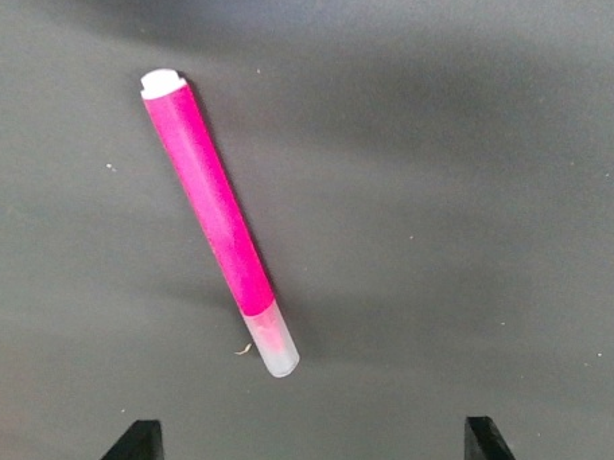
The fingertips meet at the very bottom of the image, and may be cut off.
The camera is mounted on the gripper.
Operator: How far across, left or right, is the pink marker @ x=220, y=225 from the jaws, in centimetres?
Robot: left 3.7
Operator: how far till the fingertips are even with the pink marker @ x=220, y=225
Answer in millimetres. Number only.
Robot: 34
